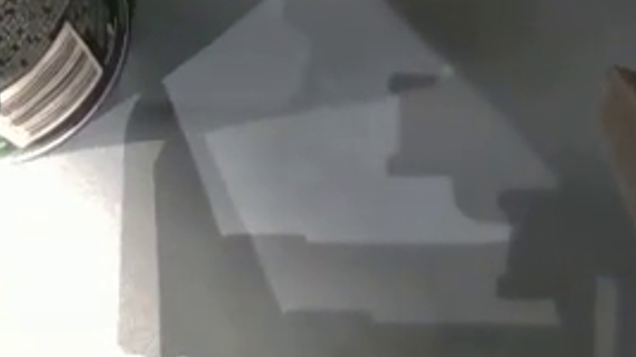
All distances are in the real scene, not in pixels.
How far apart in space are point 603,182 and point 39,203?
0.456 feet

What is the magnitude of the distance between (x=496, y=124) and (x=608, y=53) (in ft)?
0.113

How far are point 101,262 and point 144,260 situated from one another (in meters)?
0.011

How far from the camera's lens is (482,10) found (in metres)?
0.201

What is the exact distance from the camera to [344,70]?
0.647 feet

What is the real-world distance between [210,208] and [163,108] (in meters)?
0.028

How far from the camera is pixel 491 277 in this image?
7.53 inches

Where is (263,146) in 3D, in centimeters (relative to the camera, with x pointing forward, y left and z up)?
(19.4, 1.4, 0.8)

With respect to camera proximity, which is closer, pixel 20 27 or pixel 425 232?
pixel 20 27

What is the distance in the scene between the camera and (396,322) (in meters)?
0.188

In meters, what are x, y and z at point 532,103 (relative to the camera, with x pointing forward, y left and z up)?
(0.198, -0.053, 0.019)

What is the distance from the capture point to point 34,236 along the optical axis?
0.190m

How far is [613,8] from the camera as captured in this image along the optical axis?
0.663 feet

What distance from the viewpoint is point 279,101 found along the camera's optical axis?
19.5cm

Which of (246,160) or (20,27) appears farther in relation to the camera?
(246,160)

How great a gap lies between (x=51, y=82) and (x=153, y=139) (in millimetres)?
40

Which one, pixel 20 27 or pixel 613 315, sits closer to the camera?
pixel 20 27

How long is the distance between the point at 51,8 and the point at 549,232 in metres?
0.126

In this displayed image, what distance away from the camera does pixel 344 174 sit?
19.3cm

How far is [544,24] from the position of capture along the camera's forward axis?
201mm

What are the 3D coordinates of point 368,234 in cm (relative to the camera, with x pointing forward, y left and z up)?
(19.1, -1.2, -1.3)
